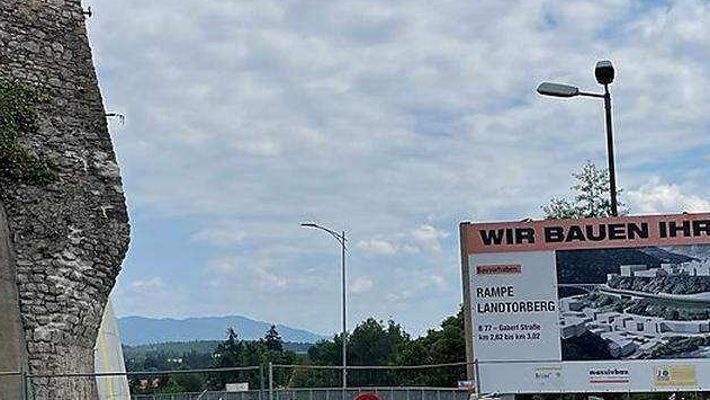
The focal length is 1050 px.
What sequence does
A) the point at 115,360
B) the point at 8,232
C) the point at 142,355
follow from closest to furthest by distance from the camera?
the point at 8,232 < the point at 115,360 < the point at 142,355

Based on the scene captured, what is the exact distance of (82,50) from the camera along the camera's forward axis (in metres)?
26.1

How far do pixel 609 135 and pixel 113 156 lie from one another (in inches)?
477

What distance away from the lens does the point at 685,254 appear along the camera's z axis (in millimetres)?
14548

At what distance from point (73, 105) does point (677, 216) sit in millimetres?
15596

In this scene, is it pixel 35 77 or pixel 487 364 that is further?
pixel 35 77

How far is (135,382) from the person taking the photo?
19.9 metres

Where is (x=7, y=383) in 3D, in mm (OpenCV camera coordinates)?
(-6784, 3580, 20696)

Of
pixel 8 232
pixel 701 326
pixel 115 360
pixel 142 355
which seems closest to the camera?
pixel 701 326

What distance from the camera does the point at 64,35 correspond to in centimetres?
2583

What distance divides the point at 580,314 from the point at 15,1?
16626 millimetres

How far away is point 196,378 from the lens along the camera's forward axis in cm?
1520

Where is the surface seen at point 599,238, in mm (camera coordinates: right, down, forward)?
(3472, 544, 14838)

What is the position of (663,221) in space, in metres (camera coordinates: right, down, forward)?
(4.35, 0.30, 14.69)

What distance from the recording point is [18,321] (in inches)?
880

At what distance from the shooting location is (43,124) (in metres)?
24.2

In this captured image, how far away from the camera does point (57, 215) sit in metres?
23.8

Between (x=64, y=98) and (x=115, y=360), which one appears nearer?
(x=64, y=98)

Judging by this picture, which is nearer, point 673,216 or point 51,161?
point 673,216

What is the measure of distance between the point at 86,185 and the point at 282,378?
963 centimetres

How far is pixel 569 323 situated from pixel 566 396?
7253mm

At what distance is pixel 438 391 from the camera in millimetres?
34748

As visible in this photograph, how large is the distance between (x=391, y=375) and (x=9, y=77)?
42.2 ft
